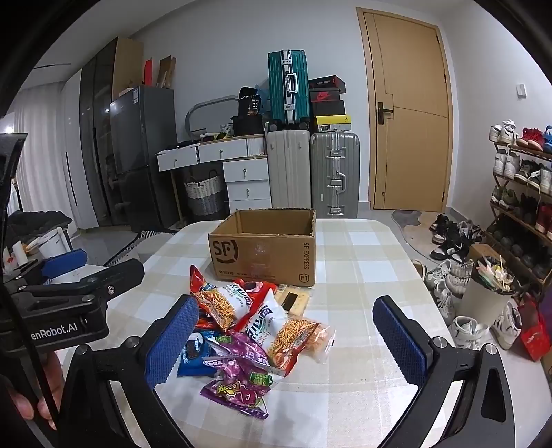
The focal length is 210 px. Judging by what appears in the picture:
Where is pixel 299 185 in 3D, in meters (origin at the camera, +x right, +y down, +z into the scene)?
(0.120, -0.451, 1.724)

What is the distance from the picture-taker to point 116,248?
5.817 ft

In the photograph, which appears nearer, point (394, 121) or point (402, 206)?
point (394, 121)

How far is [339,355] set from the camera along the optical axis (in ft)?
0.95

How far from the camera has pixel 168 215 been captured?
6.812ft

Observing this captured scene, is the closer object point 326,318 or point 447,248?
point 326,318

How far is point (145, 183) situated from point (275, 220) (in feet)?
6.52

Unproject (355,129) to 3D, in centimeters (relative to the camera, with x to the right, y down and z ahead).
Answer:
(73.0, -113.8, 189.4)

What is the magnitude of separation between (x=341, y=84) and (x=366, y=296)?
6.066 ft

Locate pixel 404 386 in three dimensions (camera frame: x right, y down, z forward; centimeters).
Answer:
(17.8, 21.9, 22.0)

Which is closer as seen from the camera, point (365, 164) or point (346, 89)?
point (346, 89)

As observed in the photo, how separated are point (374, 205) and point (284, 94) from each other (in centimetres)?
167.4

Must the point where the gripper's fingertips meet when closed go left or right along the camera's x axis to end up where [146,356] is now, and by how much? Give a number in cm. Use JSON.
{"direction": "left", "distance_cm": 5.3}

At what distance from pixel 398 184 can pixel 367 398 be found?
2.58 metres

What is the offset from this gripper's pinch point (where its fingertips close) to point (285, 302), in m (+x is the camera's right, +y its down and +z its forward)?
(0.000, 0.079, 0.250)

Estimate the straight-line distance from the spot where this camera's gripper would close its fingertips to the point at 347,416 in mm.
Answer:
225

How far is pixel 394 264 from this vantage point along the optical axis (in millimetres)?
491

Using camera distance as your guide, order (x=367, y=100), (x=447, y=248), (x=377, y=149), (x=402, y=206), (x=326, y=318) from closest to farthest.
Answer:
(x=326, y=318), (x=447, y=248), (x=367, y=100), (x=377, y=149), (x=402, y=206)

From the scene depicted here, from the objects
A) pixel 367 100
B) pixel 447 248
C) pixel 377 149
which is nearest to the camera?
pixel 447 248

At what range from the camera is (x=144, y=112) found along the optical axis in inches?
58.63

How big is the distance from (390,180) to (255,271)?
7.824ft

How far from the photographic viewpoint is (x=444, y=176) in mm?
2139

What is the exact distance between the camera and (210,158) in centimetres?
166.3

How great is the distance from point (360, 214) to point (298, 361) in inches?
85.13

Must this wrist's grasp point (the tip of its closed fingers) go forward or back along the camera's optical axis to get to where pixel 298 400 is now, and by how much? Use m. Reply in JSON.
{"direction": "forward", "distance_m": 0.098}

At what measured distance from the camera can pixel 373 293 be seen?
1.343 feet

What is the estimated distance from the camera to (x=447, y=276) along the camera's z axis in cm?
102.7
